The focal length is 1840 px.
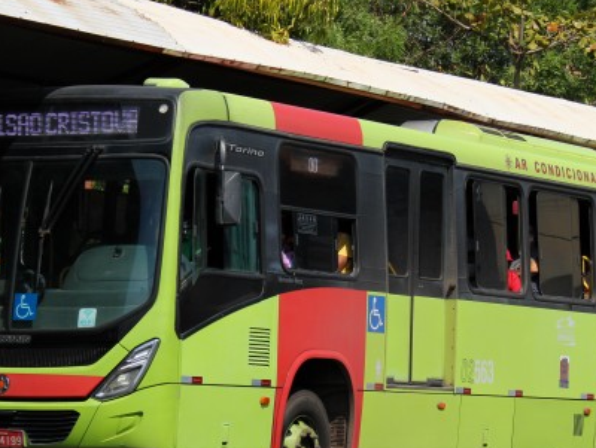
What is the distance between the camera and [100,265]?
41.2 ft

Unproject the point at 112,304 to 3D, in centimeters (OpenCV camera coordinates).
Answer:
(-125, 54, 1239)

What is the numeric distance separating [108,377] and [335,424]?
2.35 m

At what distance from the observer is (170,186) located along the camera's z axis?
40.9 feet

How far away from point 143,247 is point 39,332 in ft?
2.99

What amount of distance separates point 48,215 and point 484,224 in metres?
4.45

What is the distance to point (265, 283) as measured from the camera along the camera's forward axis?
13.1 m

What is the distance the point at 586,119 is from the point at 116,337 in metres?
12.9

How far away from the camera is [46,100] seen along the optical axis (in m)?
13.1

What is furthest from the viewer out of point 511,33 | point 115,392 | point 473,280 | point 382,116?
point 511,33

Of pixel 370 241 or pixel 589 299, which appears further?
pixel 589 299

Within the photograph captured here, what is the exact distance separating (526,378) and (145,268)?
4911 millimetres

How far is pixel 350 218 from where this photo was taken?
1410 centimetres

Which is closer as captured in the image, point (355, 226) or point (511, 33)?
point (355, 226)

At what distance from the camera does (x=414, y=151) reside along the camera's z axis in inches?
589

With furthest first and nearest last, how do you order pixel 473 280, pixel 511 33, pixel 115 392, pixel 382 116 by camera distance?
1. pixel 511 33
2. pixel 382 116
3. pixel 473 280
4. pixel 115 392

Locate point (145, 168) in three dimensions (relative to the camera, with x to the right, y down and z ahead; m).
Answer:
(-1.04, -0.38, 12.59)

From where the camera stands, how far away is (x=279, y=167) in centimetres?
1345

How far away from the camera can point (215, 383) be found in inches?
497

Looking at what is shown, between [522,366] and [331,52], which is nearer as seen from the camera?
[522,366]

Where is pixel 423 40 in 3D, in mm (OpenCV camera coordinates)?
(2943, -4284, 43050)

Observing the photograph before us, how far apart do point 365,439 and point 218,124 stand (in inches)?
112

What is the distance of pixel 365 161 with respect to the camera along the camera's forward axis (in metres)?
14.3
